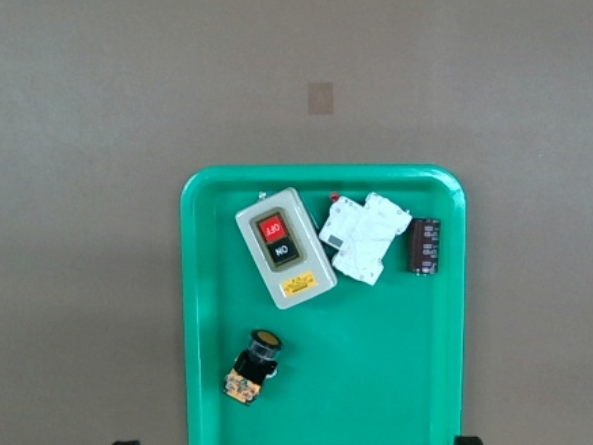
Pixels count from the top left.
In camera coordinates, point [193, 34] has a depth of 51 cm.
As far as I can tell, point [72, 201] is 54 cm from the camera.
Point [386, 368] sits 51 cm from the camera.
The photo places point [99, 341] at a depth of 54 cm.
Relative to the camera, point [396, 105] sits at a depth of 50 cm.
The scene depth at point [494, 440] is 51 cm.
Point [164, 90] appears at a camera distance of 52 cm.
